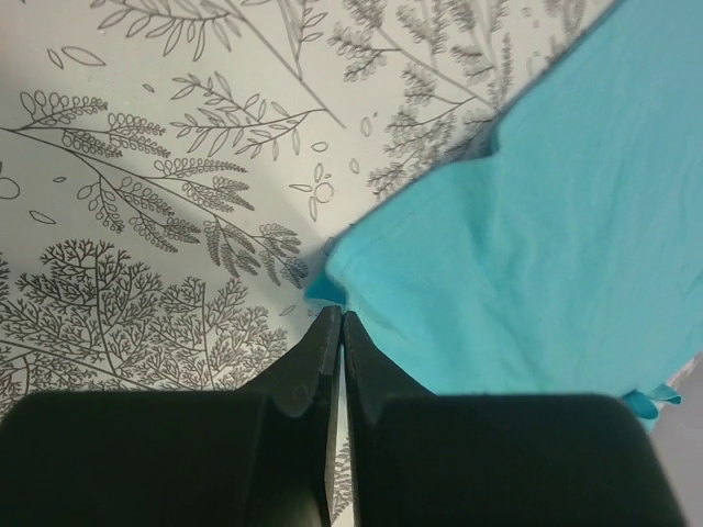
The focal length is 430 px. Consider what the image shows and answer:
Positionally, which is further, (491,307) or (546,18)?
(491,307)

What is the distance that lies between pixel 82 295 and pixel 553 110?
0.221 meters

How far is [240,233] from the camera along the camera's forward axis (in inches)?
6.01

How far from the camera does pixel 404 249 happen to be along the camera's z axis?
200mm

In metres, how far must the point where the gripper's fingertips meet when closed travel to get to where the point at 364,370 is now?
0.060

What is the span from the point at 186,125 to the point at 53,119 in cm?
3.4

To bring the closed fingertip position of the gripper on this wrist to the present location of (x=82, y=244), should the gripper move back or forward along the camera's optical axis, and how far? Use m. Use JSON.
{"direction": "back", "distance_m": 0.023}

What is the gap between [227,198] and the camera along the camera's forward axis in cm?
14.5

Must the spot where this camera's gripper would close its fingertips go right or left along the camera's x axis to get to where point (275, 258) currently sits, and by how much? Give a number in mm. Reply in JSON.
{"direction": "left", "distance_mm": 25}

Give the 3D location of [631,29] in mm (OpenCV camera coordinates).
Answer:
(148, -122, 218)

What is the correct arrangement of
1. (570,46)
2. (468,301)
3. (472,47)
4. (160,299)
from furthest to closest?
(468,301), (570,46), (472,47), (160,299)

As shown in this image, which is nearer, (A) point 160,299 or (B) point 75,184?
(B) point 75,184

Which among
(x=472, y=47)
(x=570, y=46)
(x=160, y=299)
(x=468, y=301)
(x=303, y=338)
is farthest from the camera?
(x=468, y=301)

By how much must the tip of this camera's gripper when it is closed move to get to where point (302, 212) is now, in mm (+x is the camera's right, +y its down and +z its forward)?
(-14, -39, 14)

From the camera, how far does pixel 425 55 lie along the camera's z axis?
163 mm

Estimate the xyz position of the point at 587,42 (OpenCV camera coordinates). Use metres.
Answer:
(0.118, -0.109, 0.206)

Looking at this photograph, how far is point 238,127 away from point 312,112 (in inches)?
1.06

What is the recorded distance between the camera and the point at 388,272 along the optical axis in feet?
0.656

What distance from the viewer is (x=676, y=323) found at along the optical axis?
482 mm

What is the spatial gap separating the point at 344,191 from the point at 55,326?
0.108 metres

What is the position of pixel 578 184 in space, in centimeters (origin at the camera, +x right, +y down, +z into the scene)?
(14.2, -5.0, 25.7)

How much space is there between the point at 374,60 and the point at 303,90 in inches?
1.17

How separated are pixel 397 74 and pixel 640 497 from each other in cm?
15.7

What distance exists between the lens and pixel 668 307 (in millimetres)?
446

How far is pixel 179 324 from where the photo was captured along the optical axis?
0.508ft

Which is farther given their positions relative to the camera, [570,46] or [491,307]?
[491,307]

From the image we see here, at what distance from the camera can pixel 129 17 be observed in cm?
10.9
